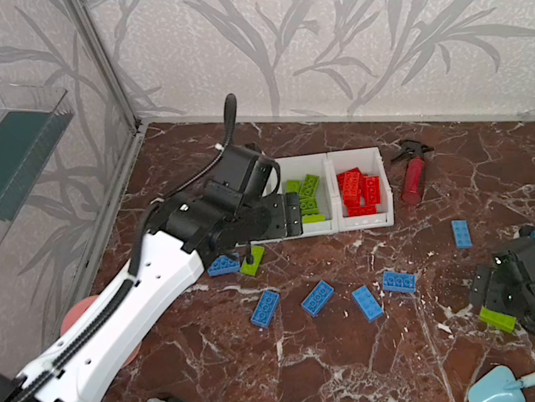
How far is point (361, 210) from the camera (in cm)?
102.6
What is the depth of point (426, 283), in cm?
93.6
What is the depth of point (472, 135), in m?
1.21
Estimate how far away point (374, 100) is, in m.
1.23
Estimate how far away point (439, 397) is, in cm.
80.7
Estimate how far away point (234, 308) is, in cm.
90.7
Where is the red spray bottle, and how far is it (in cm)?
(413, 191), 104.4 cm
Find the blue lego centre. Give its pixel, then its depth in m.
(316, 300), 0.896 m
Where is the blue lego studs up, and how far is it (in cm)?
(369, 306), 89.3 cm
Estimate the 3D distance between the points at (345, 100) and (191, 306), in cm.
63.1
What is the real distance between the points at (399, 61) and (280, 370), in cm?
74.3
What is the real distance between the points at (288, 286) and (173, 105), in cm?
60.4
